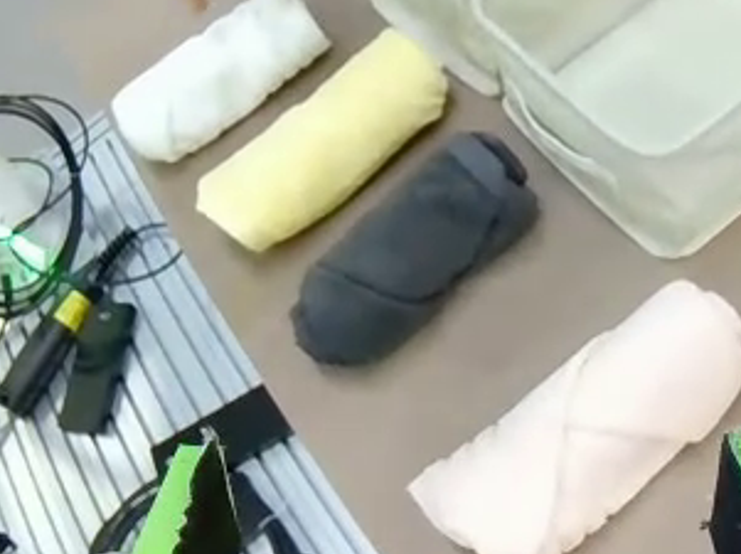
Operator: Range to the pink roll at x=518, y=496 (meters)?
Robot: Looks like 0.506 m.
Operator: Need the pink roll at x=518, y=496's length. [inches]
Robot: Somewhere around 8.6 in.
